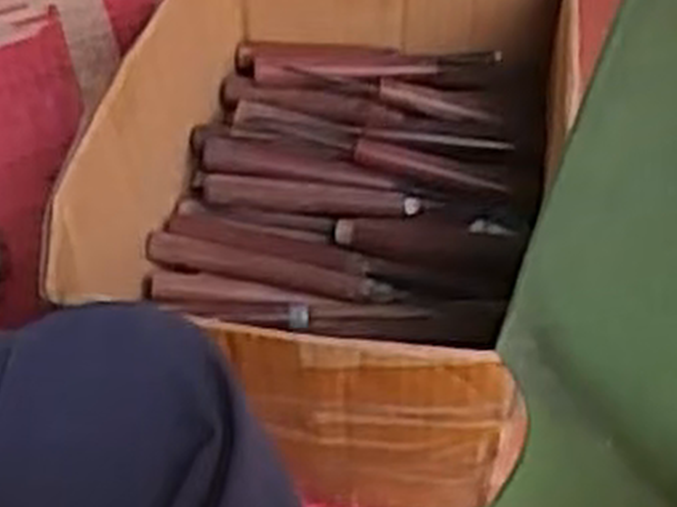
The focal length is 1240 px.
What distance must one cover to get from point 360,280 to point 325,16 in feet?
0.660

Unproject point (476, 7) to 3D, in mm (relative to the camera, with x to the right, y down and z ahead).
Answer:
(88, -157, 788)

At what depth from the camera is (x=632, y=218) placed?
27.5 cm

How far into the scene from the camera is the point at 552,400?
32.0 centimetres

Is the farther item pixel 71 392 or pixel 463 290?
pixel 463 290

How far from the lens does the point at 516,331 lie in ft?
1.034

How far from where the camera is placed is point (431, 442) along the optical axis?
0.606 metres

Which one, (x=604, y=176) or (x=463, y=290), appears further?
(x=463, y=290)

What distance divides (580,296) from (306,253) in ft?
1.436

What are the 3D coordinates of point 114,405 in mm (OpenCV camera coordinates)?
(-82, 56, 462)

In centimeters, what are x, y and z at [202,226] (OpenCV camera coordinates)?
(-8.0, -1.6, 74.2)

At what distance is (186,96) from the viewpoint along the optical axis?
2.509 ft

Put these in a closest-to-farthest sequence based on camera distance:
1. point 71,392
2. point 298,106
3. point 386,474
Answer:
1. point 71,392
2. point 386,474
3. point 298,106

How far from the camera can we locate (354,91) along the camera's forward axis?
0.788 metres

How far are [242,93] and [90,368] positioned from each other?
36.3 cm

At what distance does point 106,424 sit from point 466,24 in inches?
16.98

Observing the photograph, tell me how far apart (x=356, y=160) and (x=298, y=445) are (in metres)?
0.203

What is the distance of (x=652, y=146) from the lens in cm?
26.0

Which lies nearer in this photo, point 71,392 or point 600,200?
point 600,200

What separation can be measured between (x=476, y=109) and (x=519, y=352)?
19.10 inches

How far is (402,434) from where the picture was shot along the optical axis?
23.78 inches

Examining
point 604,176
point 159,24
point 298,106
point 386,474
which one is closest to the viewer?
point 604,176

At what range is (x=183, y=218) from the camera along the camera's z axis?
2.453ft
